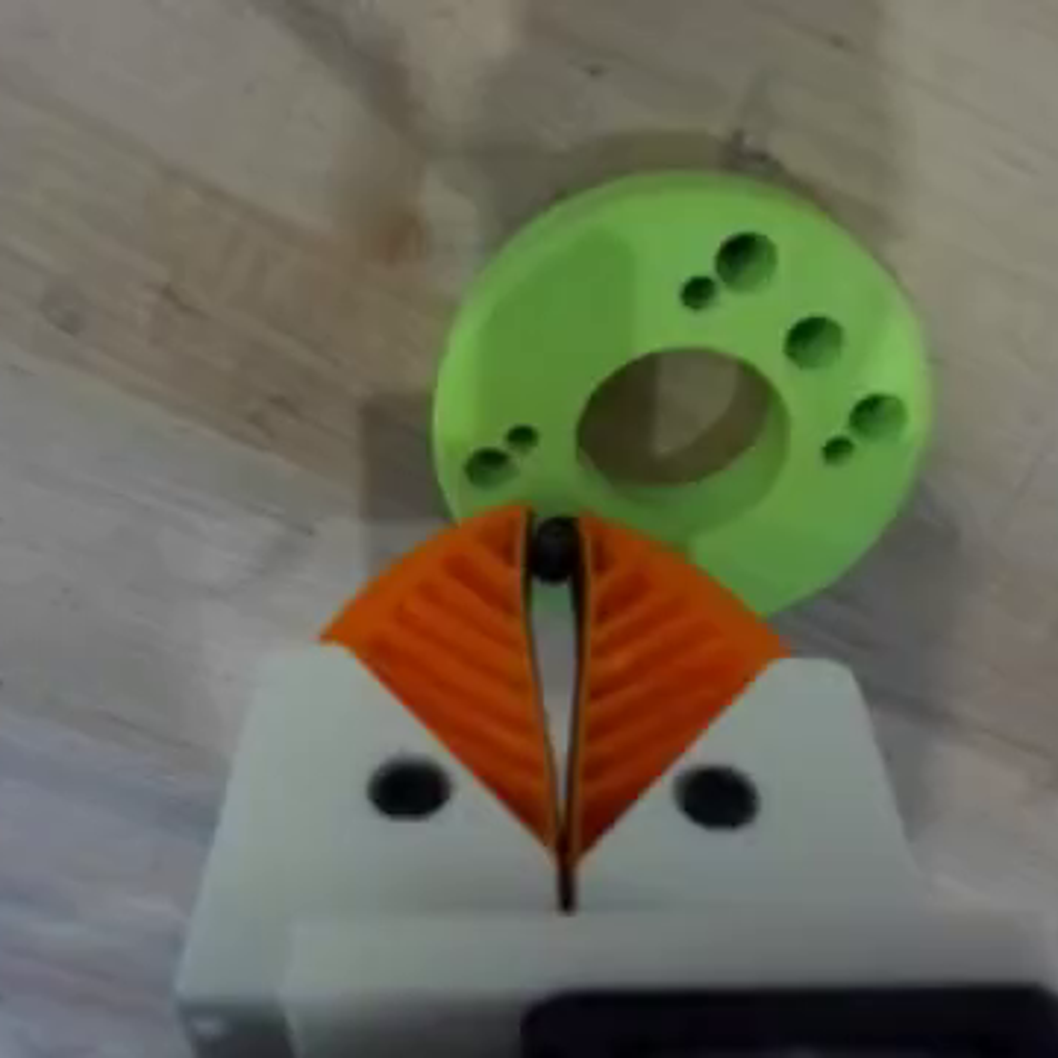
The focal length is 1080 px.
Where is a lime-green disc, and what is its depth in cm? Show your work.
Location: (515, 362)
Endpoints: (466, 304), (922, 449)
Size in the image = sqrt((922 - 466)^2 + (449 - 304)^2) = 478 px
Real size: about 8.4 cm
Depth = focal length * real size / size in the image = 1080 * 8.4 / 478 = 19.0 cm
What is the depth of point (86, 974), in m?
0.299
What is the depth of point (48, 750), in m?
0.255
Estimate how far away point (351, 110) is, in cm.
18.0
